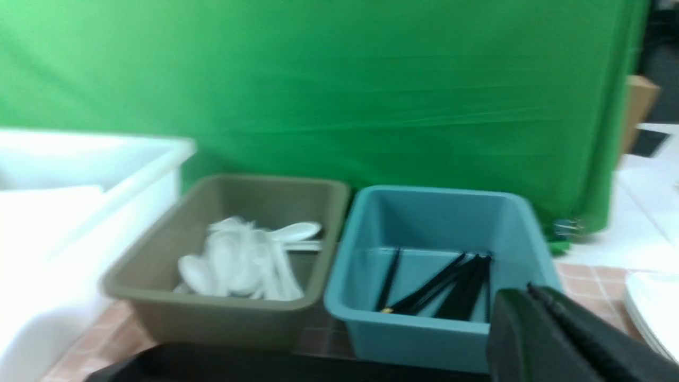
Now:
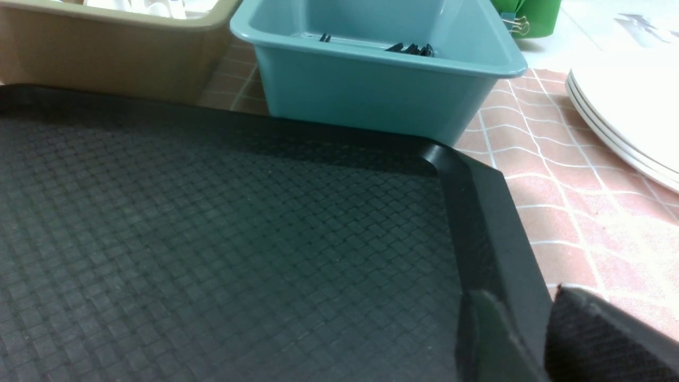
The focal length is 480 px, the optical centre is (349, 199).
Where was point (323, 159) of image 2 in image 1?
out of view
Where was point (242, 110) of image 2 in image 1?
[332, 352]
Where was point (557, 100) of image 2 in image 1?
[618, 307]
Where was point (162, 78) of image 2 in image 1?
[271, 338]
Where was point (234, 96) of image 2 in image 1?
[325, 331]
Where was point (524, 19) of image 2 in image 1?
[578, 222]
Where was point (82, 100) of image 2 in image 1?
[211, 356]
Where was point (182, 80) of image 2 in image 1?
[286, 337]
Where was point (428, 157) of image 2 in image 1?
out of view
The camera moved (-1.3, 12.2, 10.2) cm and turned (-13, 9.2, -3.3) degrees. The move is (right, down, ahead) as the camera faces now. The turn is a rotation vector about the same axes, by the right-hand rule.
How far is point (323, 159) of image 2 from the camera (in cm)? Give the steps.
Same point in image 1: out of view, so can't triangulate
Estimated depth ≈ 40.0 cm
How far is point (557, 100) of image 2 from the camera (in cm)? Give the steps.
Same point in image 1: (618, 307)
Lens distortion: small
With the camera's turn undone = (618, 307) rotated by (13, -9.2, 3.3) degrees = (516, 204)
Shift in y = 204 - 100 = 104 px
Pixels from centre = 204 - 199 = 5 px
Depth = (focal length · move down - pixels from centre · move ahead) / shift = (480 · 12.2 - 5 · 10.2) / 104 = (5856 - 51) / 104 = 5805 / 104 = 55.8 cm
